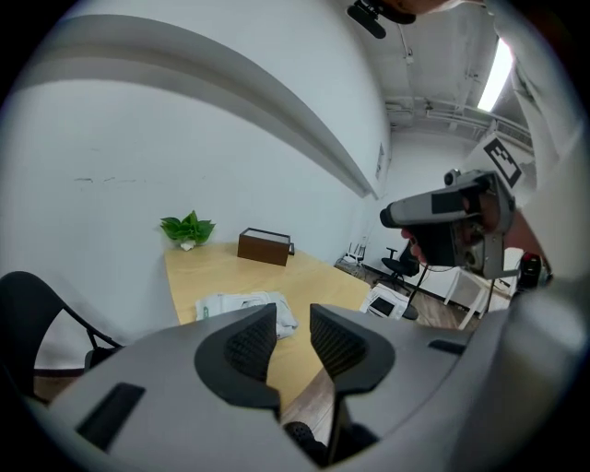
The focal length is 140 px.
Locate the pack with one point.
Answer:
(242,306)

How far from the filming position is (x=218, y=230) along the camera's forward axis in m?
0.61

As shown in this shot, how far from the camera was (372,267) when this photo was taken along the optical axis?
8.724ft

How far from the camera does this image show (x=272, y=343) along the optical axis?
96 mm

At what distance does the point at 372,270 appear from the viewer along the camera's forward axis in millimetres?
2657

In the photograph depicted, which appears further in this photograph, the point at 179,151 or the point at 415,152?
the point at 415,152

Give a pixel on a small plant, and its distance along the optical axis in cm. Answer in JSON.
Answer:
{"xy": [189, 229], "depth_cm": 45.9}

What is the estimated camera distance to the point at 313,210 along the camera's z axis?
1.17 metres

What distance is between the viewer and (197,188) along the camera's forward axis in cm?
48.3

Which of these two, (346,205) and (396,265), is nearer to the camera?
(346,205)

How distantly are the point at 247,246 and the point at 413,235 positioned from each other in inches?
20.40

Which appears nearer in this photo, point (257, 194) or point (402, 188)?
point (257, 194)

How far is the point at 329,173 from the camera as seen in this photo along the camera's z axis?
3.913 feet

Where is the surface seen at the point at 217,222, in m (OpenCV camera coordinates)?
(-0.365, -0.063, 0.594)

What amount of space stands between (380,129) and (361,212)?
55.06 inches

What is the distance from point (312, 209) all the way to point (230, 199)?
28.22 inches

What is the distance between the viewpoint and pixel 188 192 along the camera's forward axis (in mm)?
460

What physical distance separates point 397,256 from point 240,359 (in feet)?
10.06

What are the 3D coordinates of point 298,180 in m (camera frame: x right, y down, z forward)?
(0.015, -0.383, 0.914)
